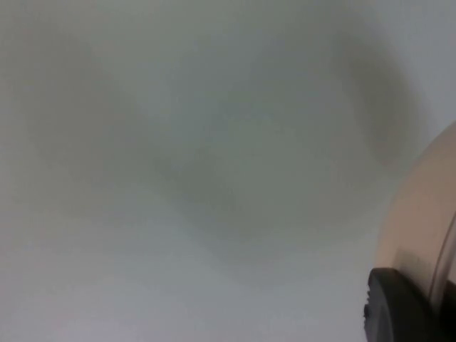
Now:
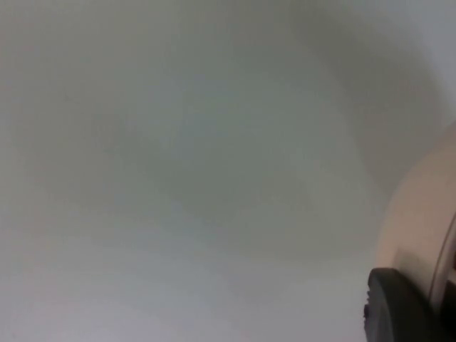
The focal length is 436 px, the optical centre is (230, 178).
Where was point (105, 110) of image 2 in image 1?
[130, 86]
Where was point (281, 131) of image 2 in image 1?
[287, 105]
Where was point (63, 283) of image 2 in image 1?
[94, 241]
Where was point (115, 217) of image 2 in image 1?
[139, 183]
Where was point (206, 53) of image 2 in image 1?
[219, 35]
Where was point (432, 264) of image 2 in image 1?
moved
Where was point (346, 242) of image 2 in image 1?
[347, 207]
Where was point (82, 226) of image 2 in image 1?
[110, 191]
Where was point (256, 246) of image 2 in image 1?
[265, 210]
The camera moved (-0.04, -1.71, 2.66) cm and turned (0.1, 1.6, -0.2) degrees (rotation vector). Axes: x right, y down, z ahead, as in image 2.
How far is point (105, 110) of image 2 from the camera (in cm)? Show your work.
Match in image 1: (130, 86)
Lens distortion: small
With the camera's turn undone = (130, 86) rotated by (-0.1, -1.6, 0.2) degrees = (117, 86)
Disparity in y = 86 − 110 = -24 px
Pixels from centre = 86 − 178 = -92 px
Depth = (focal length × move down − pixels from centre × move ahead) ÷ disparity = (436 × (-1.71) − (-92) × 2.66) ÷ (-24) = (-745.56 − (-244.72)) ÷ (-24) = -500.84 ÷ (-24) = 20.9 cm
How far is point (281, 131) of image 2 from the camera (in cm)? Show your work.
Match in image 1: (287, 105)
Lens distortion: small
With the camera's turn undone = (287, 105) rotated by (-0.1, -1.6, 0.2) degrees = (275, 106)
Disparity in y = 106 − 131 = -25 px
Pixels from centre = 106 − 178 = -72 px
Depth = (focal length × move down − pixels from centre × move ahead) ÷ disparity = (436 × (-1.71) − (-72) × 2.66) ÷ (-25) = (-745.56 − (-191.52)) ÷ (-25) = -554.04 ÷ (-25) = 22.2 cm
